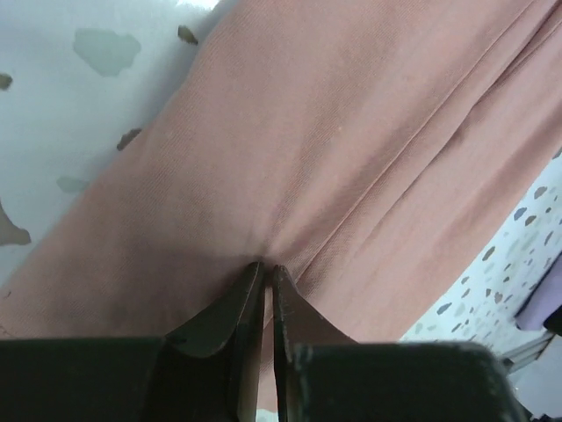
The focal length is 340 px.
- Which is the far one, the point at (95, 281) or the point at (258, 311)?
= point at (95, 281)
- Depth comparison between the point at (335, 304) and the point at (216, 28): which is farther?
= point at (335, 304)
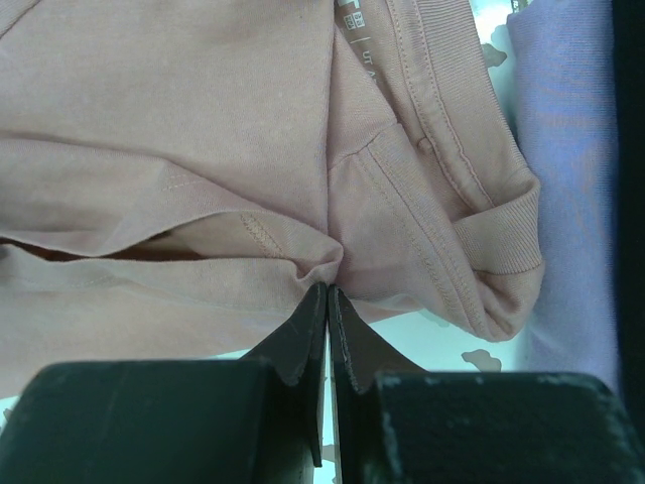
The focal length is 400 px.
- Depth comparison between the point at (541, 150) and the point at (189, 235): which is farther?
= point at (189, 235)
